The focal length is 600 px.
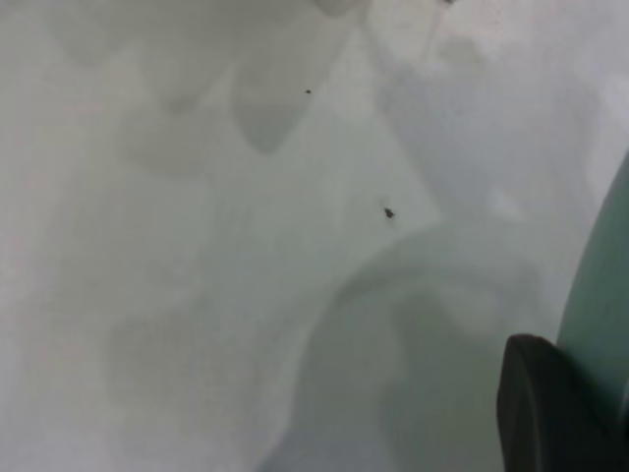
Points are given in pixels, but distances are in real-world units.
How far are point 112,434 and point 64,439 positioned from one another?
0.044ft

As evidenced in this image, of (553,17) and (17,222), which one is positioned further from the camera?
(553,17)

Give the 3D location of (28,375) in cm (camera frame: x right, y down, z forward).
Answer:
(-8.8, 4.0, 18.4)

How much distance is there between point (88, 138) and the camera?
0.726ft

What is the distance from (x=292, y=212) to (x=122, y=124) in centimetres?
7.2

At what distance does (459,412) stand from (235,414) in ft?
0.286

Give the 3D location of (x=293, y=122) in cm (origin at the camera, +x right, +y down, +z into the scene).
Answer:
(-1.2, -5.2, 25.8)

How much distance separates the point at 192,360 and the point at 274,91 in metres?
0.122

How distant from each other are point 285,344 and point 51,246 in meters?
0.086

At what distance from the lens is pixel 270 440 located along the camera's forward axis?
0.662 feet

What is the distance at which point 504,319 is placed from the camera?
10.12 inches

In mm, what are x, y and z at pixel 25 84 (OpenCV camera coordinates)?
(-107, -58, 221)

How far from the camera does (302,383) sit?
0.700ft

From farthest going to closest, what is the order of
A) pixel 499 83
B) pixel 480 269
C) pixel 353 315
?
pixel 499 83 → pixel 480 269 → pixel 353 315

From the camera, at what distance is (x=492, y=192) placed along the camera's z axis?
11.17 inches

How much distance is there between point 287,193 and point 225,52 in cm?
7.0

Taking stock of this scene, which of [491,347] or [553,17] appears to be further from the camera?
[553,17]

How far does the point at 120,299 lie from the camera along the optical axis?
0.664 ft

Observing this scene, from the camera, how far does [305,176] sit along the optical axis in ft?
0.817

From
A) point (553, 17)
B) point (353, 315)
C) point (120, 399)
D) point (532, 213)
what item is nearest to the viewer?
point (120, 399)

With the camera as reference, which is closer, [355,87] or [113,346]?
[113,346]

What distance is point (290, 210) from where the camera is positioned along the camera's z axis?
24.0 centimetres

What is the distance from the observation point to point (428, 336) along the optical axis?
9.44 inches
